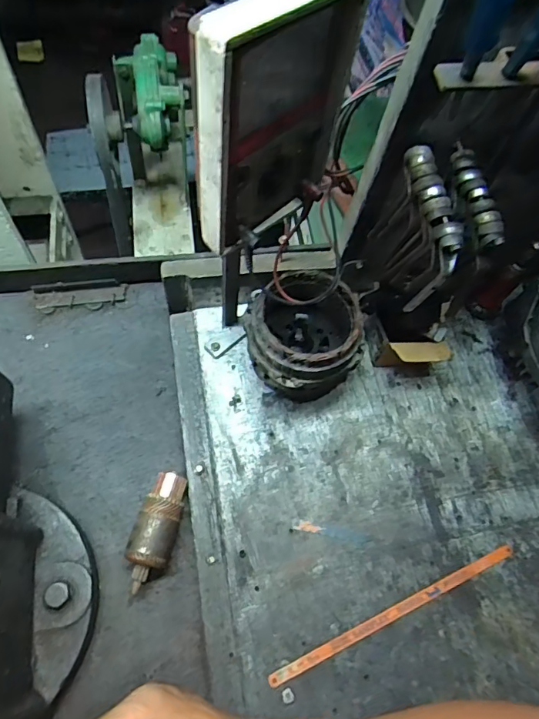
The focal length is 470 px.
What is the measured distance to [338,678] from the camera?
0.480m

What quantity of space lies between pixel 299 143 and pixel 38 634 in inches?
20.30

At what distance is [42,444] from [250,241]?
0.389 m

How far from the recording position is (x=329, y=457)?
581 mm

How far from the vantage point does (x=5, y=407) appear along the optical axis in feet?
1.725

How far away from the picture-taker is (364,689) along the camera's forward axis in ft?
1.567

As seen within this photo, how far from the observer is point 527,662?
0.502 meters

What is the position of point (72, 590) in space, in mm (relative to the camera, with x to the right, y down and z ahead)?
(-203, 238, 484)

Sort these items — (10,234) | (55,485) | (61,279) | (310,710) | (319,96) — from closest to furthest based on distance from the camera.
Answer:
(319,96) < (310,710) < (55,485) < (61,279) < (10,234)

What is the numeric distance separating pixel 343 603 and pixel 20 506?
36.7cm

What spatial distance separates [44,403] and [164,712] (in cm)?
43.2

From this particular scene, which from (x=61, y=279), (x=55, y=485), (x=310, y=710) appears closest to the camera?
(x=310, y=710)

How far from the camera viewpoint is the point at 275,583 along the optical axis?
0.511 metres

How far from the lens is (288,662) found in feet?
1.578

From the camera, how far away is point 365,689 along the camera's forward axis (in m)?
0.478

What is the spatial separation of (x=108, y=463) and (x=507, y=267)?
0.561m

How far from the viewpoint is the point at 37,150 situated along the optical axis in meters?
0.937

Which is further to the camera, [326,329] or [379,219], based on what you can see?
[326,329]

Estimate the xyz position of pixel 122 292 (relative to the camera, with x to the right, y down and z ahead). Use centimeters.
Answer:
(-21.2, -9.6, 68.2)

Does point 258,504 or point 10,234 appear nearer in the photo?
point 258,504

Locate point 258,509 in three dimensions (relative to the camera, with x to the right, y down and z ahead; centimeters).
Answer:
(-1.3, 17.3, 54.6)

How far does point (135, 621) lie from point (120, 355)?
0.330 metres

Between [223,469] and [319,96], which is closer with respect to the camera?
[319,96]
